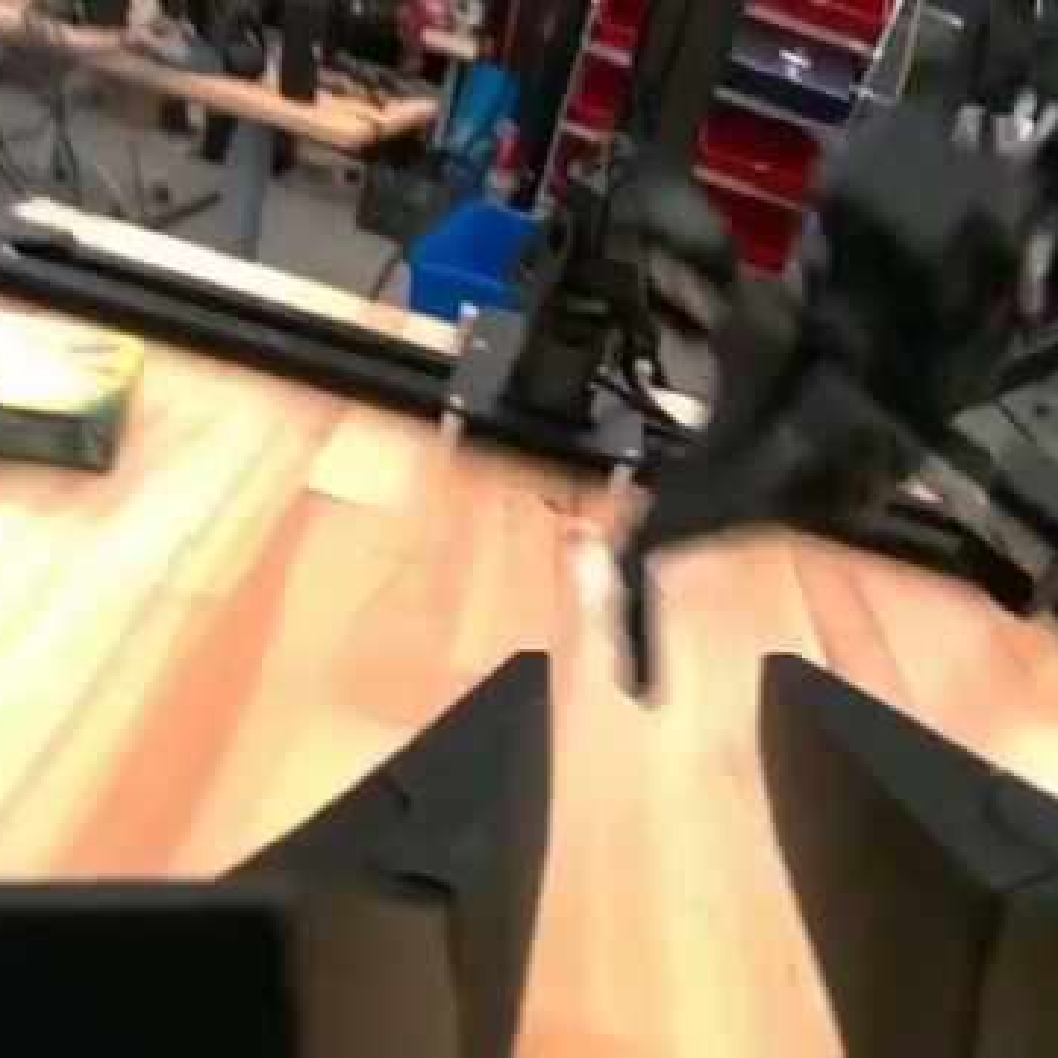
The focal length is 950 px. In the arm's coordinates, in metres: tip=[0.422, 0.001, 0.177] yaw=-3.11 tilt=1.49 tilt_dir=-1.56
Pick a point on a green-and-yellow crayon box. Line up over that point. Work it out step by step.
Green-and-yellow crayon box: pixel (39, 398)
Spot straight below the gripper: below the picture
Error right in the picture ≈ -0.226 m
Error up in the picture ≈ 0.316 m
Picture right, in the arm's axes = (cos(yaw), sin(yaw)) = (cos(-3.11), sin(-3.11)) = (-1.000, -0.032)
Picture up, in the arm's axes = (-sin(yaw), cos(yaw)) = (0.032, -1.000)
Move = error right × picture right + error up × picture up = -0.226 × (-1.000, -0.032) + 0.316 × (0.032, -1.000) = (0.236, -0.309) m
Target = tip + move = (0.422, 0.001) + (0.236, -0.309) = (0.658, -0.308) m
Length of the move = √(0.236² + (-0.309)²) = 0.389 m
Lined up before the move (within 0.02 m)? 0.389 ≥ 0.02, so no
